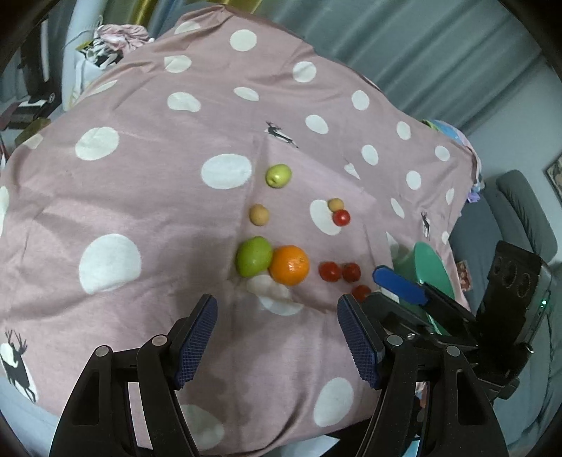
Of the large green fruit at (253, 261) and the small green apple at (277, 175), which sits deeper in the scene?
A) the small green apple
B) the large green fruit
A) the small green apple
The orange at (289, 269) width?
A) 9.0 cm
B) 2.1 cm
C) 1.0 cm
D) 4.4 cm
D) 4.4 cm
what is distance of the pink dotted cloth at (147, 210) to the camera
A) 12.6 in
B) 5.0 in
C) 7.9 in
C) 7.9 in
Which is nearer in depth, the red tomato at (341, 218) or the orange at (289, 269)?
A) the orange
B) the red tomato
A) the orange
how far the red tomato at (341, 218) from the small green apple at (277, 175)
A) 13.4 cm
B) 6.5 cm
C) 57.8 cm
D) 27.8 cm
A) 13.4 cm
